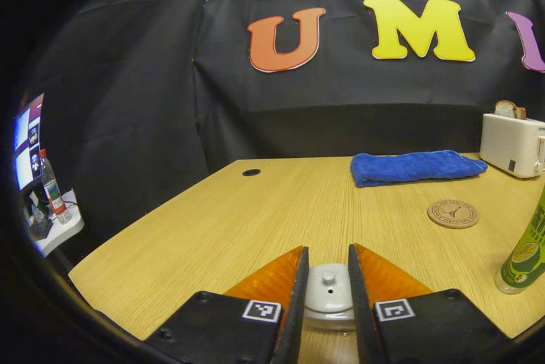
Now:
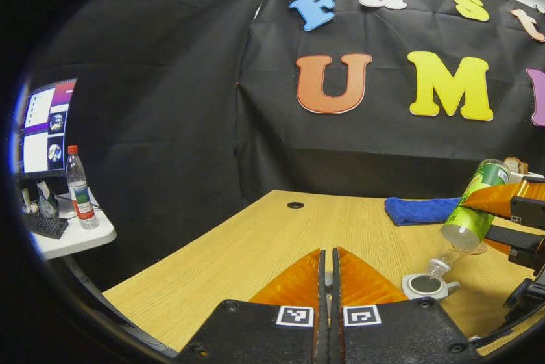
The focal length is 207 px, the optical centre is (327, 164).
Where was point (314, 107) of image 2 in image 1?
[268, 67]
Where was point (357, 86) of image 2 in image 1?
[311, 38]
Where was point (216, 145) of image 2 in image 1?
[178, 124]
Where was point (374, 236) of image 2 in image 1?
[326, 201]
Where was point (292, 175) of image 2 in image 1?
[256, 141]
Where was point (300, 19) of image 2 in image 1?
out of view
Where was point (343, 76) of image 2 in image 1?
[296, 31]
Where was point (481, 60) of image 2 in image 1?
[450, 2]
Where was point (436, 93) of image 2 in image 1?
[401, 35]
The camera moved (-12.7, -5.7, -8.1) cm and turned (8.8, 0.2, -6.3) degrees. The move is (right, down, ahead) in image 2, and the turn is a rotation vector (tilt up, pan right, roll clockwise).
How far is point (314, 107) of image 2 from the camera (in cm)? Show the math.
Match in image 1: (268, 67)
Lens distortion: too large to triangulate
Estimated depth ≈ 78.6 cm
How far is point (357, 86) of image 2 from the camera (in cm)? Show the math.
Match in image 1: (311, 38)
Lens distortion: too large to triangulate
Estimated depth ≈ 74.6 cm
